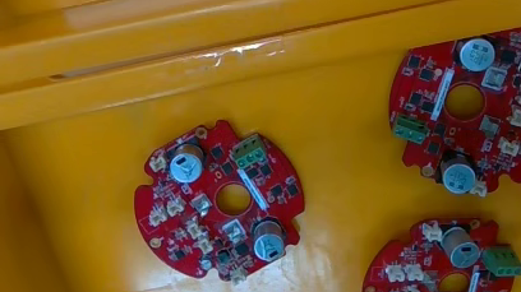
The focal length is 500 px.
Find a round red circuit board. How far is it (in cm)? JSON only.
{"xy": [422, 263], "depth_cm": 27.9}
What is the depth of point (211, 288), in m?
0.305
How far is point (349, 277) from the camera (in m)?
0.299
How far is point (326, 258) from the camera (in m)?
0.295
